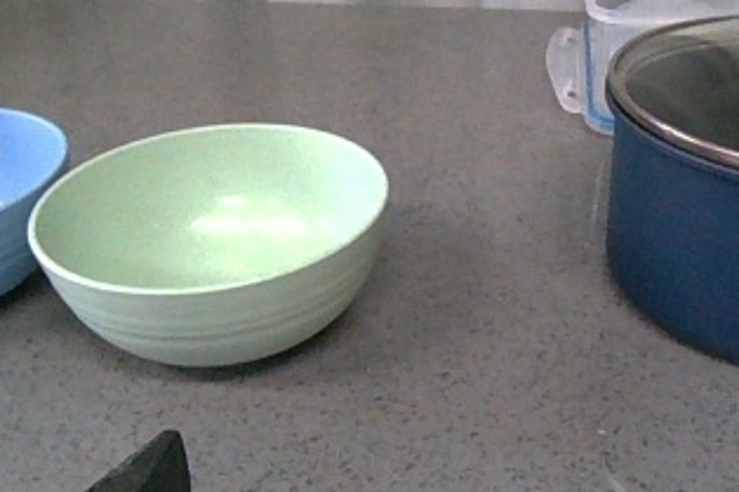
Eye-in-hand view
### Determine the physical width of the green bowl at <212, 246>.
126 mm.

